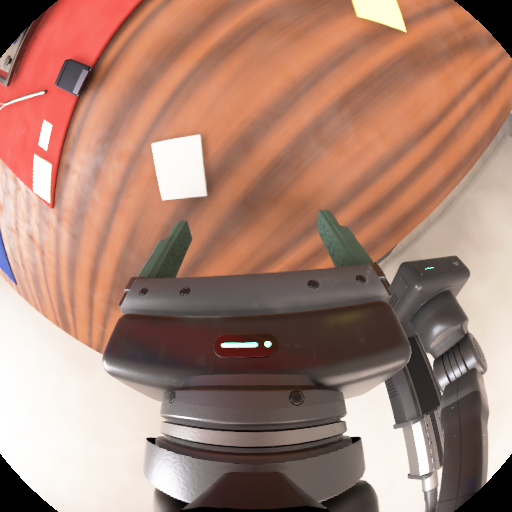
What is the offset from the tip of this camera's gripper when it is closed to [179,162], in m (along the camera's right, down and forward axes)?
(-0.067, -0.058, -0.008)

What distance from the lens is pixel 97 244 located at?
0.208m

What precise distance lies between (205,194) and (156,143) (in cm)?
7.0

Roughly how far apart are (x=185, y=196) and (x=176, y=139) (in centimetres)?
5.6

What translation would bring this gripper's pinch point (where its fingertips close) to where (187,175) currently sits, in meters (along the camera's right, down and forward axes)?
(-0.061, -0.048, 0.001)

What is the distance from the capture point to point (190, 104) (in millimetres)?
124

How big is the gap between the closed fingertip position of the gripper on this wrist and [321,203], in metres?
0.077

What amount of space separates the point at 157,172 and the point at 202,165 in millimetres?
46

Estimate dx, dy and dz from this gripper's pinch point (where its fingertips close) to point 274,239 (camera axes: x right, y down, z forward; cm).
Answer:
(2.3, 0.9, 5.0)

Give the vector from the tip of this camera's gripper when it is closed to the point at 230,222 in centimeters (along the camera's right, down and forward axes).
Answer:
(-2.4, -0.8, 3.6)

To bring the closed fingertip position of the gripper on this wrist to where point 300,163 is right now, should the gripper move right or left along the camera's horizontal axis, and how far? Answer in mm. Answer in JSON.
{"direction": "right", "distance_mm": 43}

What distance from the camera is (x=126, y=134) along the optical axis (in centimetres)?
13.2

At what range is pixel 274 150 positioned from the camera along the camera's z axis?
153mm

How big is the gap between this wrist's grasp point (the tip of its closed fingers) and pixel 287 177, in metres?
0.056

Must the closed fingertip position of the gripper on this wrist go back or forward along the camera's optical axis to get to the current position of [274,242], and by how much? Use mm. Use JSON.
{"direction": "forward", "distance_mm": 52}

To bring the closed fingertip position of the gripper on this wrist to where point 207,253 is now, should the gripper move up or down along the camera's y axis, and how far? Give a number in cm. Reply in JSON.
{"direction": "down", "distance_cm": 2.4}

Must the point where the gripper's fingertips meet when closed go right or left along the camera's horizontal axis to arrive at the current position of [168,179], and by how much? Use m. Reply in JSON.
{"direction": "left", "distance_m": 0.081}

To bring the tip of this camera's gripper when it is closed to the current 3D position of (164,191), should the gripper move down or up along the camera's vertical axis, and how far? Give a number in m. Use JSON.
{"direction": "up", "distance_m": 0.037}

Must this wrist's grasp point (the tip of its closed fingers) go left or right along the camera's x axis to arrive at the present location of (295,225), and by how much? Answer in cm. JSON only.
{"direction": "right", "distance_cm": 4.4}

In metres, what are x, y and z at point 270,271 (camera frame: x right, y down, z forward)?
(0.018, 0.019, 0.240)
